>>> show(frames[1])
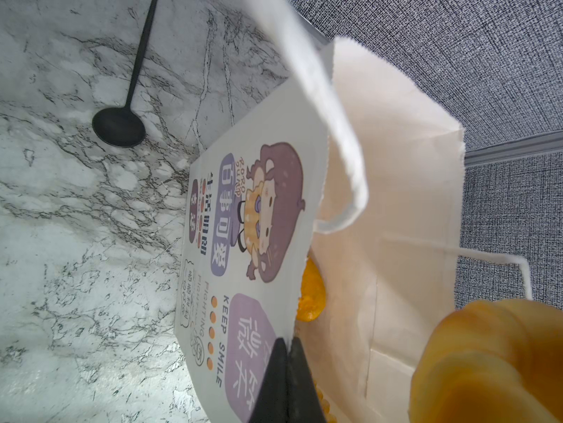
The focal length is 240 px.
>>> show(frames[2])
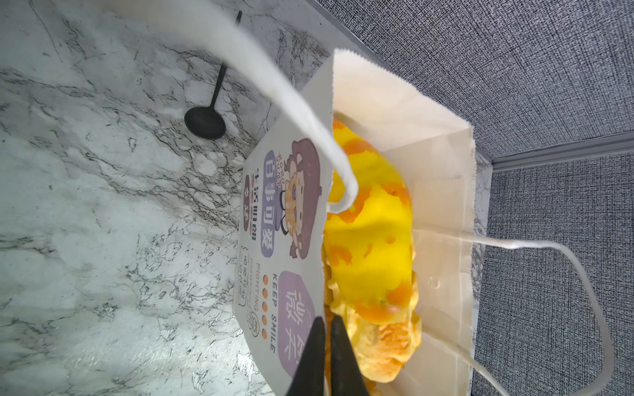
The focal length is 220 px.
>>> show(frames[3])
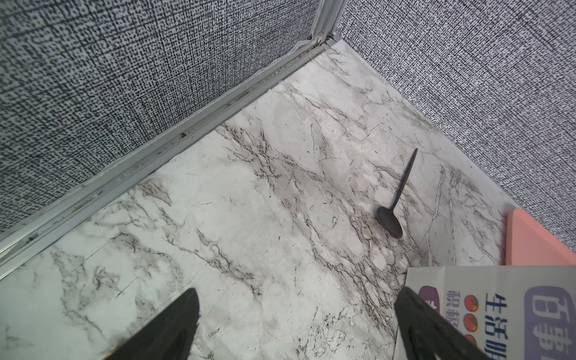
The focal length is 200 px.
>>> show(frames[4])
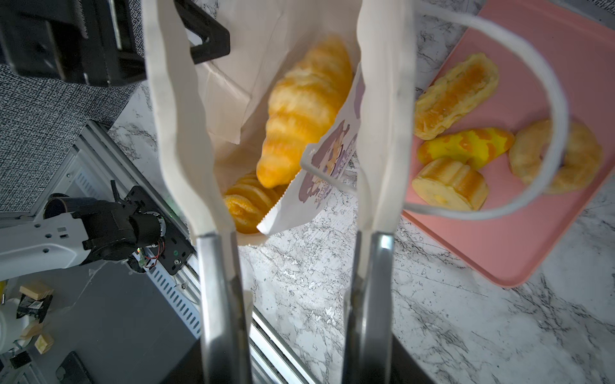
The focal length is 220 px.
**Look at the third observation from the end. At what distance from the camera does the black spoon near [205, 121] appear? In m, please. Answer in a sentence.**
The z-distance from the camera to the black spoon near [205, 121] is 0.299 meters.

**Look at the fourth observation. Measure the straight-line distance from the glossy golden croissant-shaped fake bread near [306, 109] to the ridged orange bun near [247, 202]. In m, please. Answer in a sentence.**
The actual distance between the glossy golden croissant-shaped fake bread near [306, 109] and the ridged orange bun near [247, 202] is close to 0.083 meters.

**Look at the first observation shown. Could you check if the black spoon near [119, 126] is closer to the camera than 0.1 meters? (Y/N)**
N.

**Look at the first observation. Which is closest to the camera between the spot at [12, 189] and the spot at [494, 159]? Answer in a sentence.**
In the depth comparison of the spot at [12, 189] and the spot at [494, 159], the closer one is the spot at [12, 189].

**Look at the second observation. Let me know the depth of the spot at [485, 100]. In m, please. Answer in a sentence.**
The image puts the spot at [485, 100] at a depth of 0.565 meters.

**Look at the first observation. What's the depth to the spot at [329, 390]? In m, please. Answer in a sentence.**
The range from the camera to the spot at [329, 390] is 0.180 meters.

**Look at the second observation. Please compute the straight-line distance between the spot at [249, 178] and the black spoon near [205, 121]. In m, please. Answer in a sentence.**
Measured in 3D, the distance from the spot at [249, 178] to the black spoon near [205, 121] is 0.109 meters.

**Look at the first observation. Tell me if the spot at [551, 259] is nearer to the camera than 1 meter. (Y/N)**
Y.

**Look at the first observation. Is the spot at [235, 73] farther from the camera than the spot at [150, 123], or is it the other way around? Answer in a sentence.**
In terms of distance to the camera, between the spot at [235, 73] and the spot at [150, 123] the larger belongs to the spot at [235, 73].

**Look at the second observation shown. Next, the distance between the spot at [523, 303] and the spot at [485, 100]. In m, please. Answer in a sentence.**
A string stretched from the spot at [523, 303] to the spot at [485, 100] would measure 0.547 meters.

